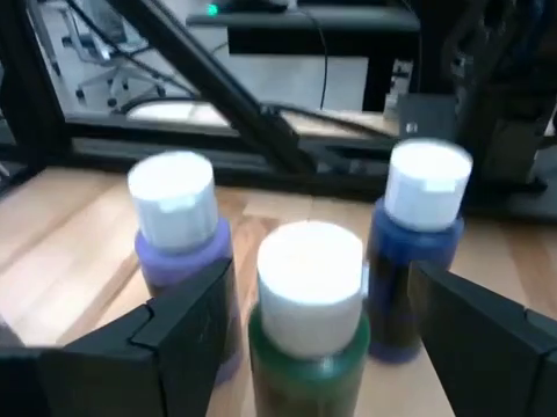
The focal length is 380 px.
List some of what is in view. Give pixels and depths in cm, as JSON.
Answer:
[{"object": "purple bottle", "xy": [178, 236], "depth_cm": 12.1}, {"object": "green-bodied bottle", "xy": [310, 304], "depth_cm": 8.3}, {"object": "blue bottle", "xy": [418, 248], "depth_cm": 13.4}]

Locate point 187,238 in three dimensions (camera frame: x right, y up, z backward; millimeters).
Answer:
(-29, -10, -122)

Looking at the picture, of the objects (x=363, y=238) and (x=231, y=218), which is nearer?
(x=363, y=238)

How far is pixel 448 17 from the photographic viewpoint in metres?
0.535

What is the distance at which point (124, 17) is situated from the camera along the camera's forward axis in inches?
9.49

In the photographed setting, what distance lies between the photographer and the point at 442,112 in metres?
0.352

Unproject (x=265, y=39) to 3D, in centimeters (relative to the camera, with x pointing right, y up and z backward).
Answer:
(-2.0, 26.1, -58.4)

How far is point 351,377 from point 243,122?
0.664 ft

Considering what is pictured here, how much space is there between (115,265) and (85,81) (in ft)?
11.168

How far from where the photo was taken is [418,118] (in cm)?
34.4

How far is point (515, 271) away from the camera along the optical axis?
0.219 metres

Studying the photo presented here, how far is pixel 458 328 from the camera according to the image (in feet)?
0.261

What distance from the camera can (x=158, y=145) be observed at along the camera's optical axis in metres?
0.339

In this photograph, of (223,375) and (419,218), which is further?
(223,375)

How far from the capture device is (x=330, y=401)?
98 millimetres

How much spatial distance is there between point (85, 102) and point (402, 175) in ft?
10.447
